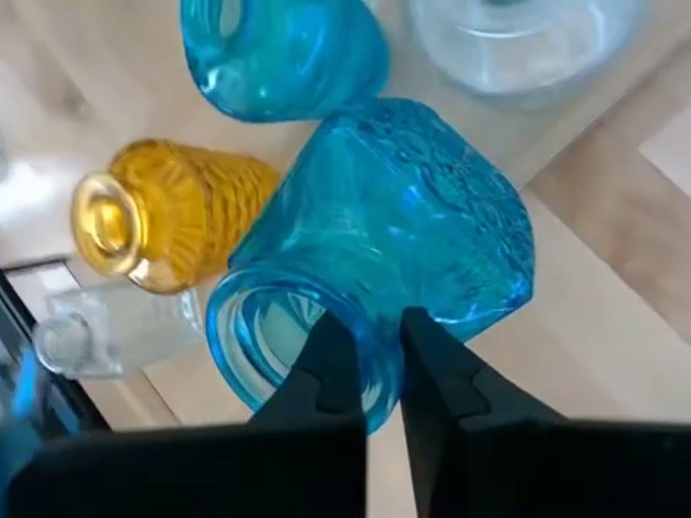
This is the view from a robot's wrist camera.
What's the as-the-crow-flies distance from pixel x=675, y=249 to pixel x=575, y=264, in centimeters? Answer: Roughly 4.5 cm
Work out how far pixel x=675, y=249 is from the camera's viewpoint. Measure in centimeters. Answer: Roughly 23.6 cm
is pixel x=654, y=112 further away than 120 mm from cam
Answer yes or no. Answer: Yes
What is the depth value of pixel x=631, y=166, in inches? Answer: Roughly 9.3 in
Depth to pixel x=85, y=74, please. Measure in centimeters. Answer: Roughly 38.4 cm
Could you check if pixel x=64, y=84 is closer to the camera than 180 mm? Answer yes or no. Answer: No
